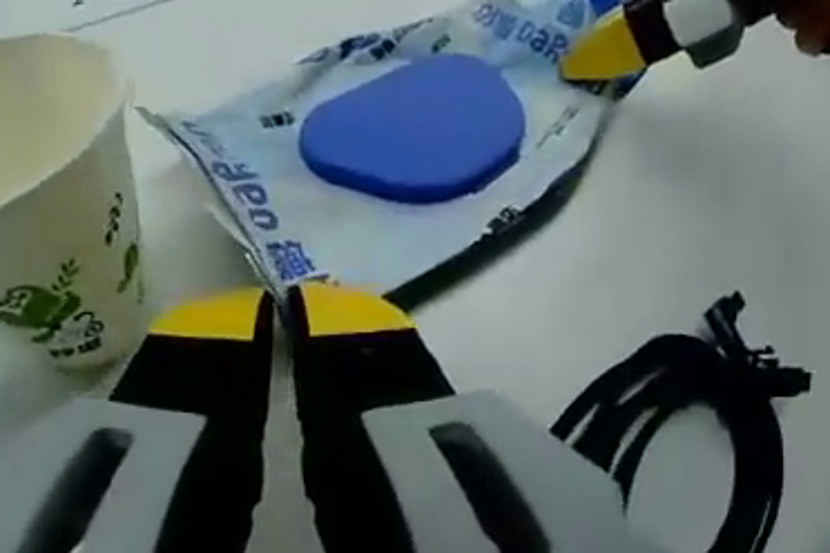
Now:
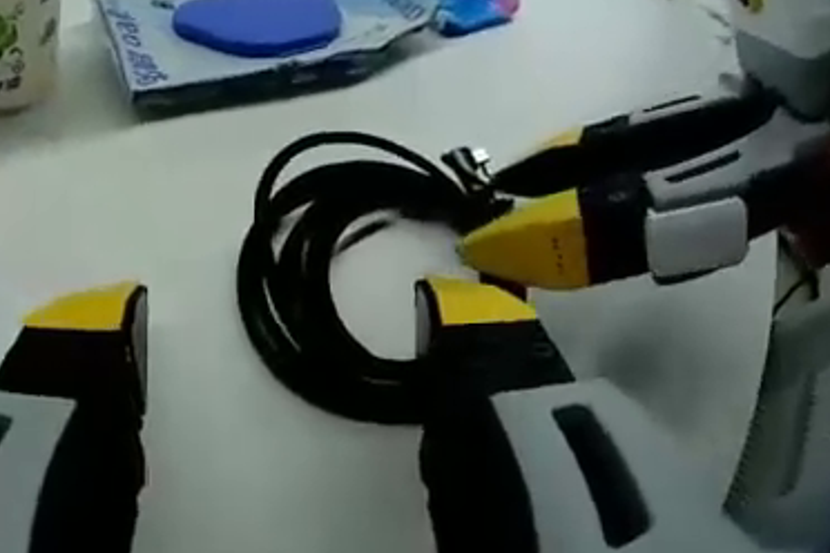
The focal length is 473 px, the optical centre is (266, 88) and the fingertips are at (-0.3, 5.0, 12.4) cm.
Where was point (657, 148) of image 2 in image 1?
out of view
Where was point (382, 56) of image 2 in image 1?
[586, 158]
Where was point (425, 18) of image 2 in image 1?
[610, 87]
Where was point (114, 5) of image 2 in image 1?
[216, 149]
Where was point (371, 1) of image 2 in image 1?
[540, 64]
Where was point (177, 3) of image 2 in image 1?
[298, 114]
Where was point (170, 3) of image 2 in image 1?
[287, 114]
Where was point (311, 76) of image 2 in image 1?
[521, 222]
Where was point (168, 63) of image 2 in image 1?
[327, 250]
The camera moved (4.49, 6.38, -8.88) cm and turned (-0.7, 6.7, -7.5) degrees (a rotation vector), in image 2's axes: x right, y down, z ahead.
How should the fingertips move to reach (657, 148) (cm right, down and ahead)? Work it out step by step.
Match in image 1: out of view, so can't triangulate
Depth ≈ 13.7 cm
Right of the camera ≈ 15.3 cm
Down from the camera ≈ 2.4 cm
Offset = (right, down, depth) - fingertips = (15.3, 2.4, 13.7) - (-0.3, 5.0, 12.4) = (15.6, -2.6, 1.3) cm
If I closed now, would that point be between the fingertips? no
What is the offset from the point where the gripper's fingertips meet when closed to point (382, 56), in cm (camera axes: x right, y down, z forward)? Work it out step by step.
Match in image 1: (586, 158)
Lens distortion: too large to triangulate
Depth ≈ 27.6 cm
Right of the camera = (x - centre x) · depth / focal length = (382 - 266) · 27.6 / 473 = 6.8 cm
Down from the camera = (y - centre y) · depth / focal length = (56 - 88) · 27.6 / 473 = -1.9 cm
Offset = (right, down, depth) - fingertips = (6.8, -1.9, 27.6) - (-0.3, 5.0, 12.4) = (7.1, -6.9, 15.2) cm
If I closed now, would that point be between the fingertips? no
